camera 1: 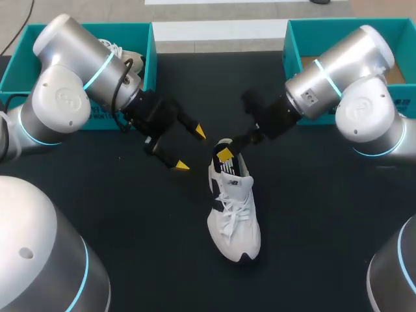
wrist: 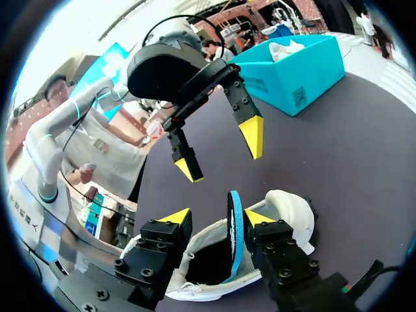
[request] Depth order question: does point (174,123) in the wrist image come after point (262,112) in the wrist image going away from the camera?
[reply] no
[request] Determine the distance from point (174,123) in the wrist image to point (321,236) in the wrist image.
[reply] approximately 27 cm
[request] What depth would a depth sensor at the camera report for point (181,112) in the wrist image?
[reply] approximately 18 cm
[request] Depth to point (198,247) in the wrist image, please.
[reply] approximately 13 cm
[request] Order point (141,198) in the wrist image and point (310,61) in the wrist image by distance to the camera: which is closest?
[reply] point (310,61) in the wrist image
